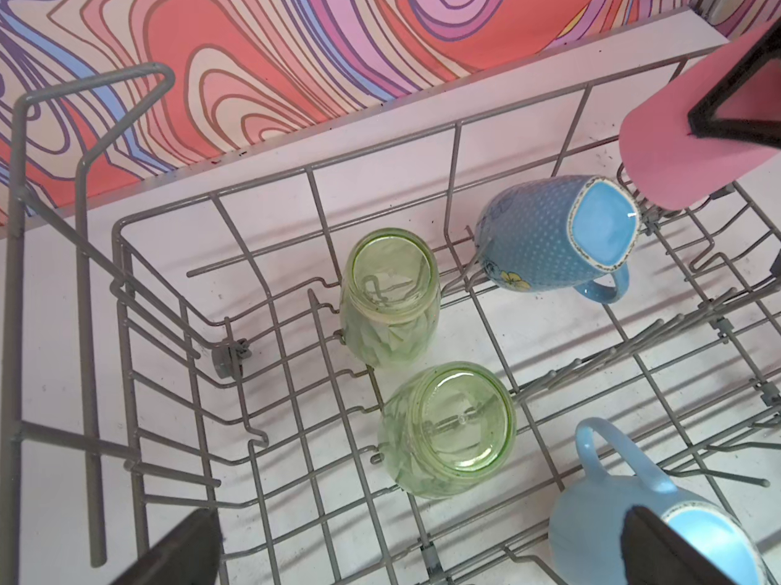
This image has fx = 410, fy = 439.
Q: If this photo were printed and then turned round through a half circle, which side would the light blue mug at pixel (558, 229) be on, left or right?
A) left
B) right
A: A
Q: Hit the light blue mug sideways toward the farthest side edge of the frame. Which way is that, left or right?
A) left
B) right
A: A
